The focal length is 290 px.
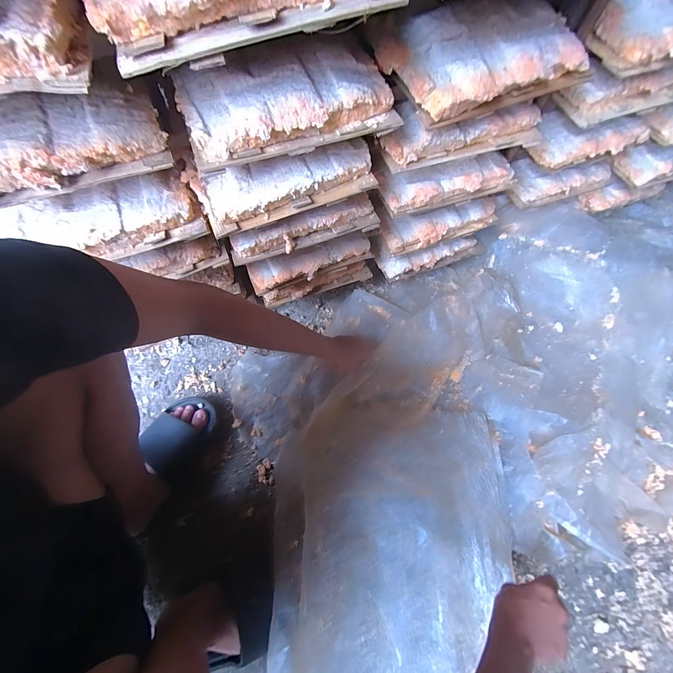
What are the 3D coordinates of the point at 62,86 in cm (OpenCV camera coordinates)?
(-18.9, -17.3, 20.0)

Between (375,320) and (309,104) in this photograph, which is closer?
(309,104)

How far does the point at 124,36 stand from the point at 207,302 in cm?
20.7

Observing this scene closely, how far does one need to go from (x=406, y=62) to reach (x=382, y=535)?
0.661 meters

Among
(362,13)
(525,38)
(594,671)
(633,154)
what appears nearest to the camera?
(362,13)

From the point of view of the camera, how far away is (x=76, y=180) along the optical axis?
0.279 metres

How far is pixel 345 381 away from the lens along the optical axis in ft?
1.838

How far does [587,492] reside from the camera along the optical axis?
0.437 m

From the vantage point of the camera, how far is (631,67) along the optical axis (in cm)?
35.6

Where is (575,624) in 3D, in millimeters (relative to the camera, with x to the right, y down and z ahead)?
(369, 445, 448)

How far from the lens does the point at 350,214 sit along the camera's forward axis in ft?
1.428

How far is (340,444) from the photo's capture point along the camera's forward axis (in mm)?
518

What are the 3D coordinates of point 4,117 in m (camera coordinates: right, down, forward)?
(-0.306, -0.201, 0.267)

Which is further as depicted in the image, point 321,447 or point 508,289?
point 508,289

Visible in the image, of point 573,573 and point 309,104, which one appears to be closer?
point 309,104

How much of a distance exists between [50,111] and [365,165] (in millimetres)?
322

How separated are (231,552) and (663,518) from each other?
72.1 cm

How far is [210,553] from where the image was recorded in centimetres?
47.1

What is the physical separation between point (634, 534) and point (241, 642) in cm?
64.1

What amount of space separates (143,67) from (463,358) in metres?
0.591

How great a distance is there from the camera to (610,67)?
14.31 inches

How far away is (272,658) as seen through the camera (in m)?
0.385

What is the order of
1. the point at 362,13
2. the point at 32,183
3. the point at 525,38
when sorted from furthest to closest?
the point at 525,38
the point at 32,183
the point at 362,13
